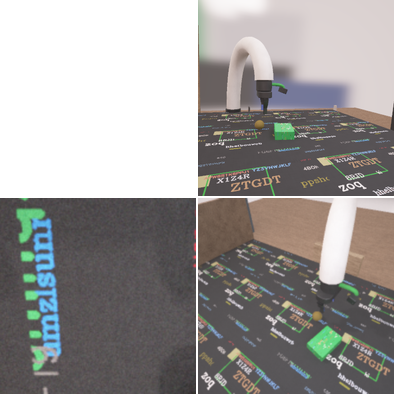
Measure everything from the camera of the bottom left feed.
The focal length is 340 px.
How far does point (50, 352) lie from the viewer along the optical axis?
0.170 metres

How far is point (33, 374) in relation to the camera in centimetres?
17.4

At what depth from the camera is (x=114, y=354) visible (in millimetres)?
167

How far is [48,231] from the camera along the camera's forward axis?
0.154 metres

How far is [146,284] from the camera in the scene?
0.156m

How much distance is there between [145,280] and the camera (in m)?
0.155

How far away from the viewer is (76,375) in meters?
0.172

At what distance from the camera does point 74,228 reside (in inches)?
6.01

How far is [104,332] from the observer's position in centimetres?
16.4
